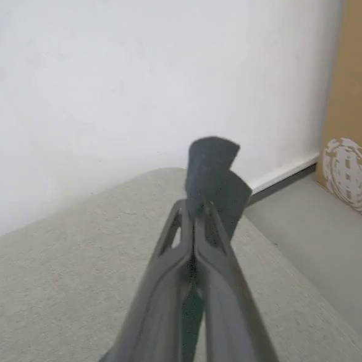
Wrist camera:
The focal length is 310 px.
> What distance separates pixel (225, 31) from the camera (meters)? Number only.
0.564
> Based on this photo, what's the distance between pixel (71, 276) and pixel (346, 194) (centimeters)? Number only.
71.9
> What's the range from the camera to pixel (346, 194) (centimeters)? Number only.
80.6
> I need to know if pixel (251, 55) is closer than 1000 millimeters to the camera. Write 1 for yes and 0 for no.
1
